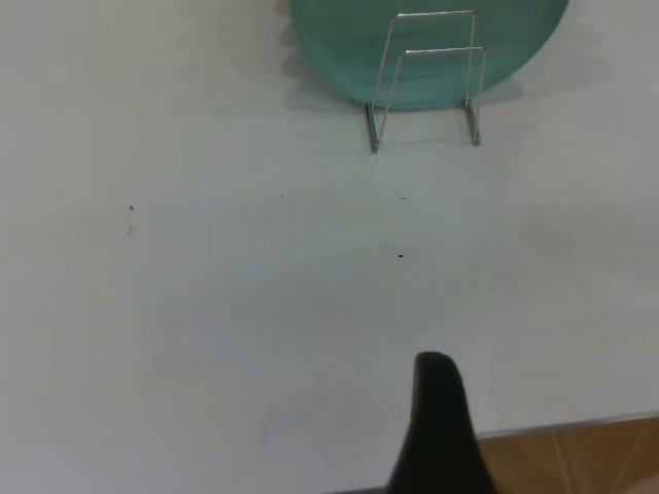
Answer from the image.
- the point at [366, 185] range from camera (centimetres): 50.1
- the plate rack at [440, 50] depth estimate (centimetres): 48.5
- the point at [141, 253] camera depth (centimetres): 47.8
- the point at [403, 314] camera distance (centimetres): 45.3
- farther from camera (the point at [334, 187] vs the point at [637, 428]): point at [334, 187]
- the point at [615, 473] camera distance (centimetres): 40.4
